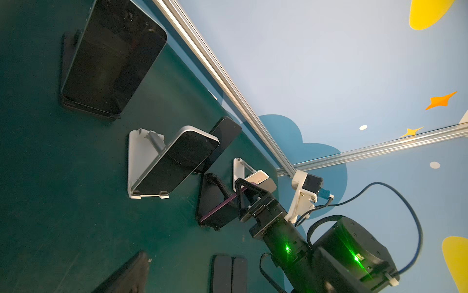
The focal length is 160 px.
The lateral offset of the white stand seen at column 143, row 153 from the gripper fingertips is 0.151 metres to the left.
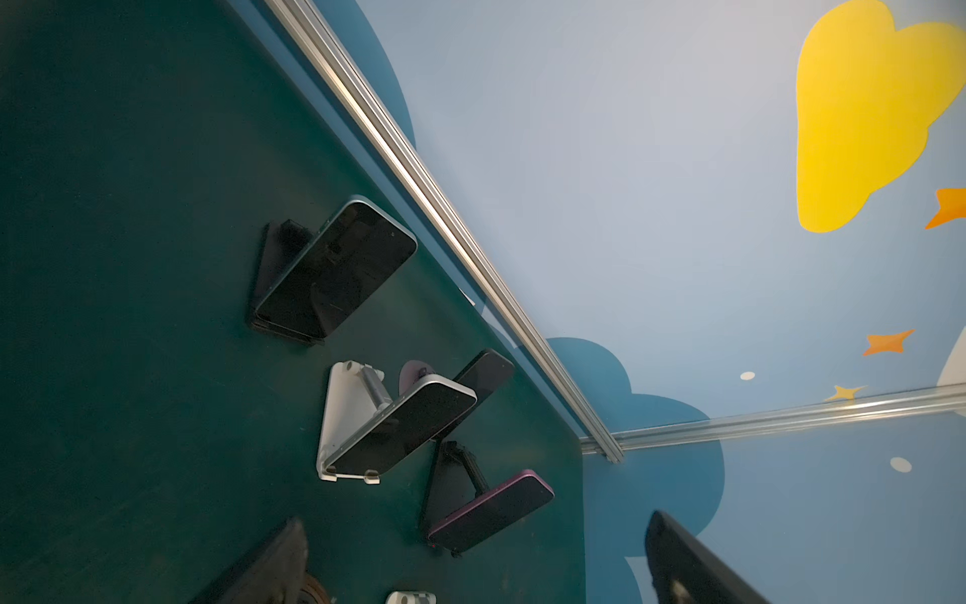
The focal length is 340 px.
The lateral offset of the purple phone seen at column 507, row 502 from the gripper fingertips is 0.037 metres to the right.
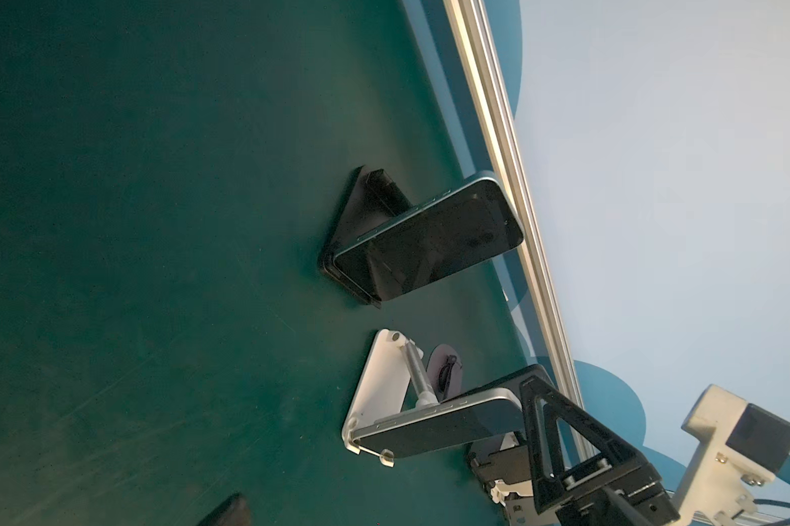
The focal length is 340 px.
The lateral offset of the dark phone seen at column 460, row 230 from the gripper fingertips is 0.032 metres to the right.
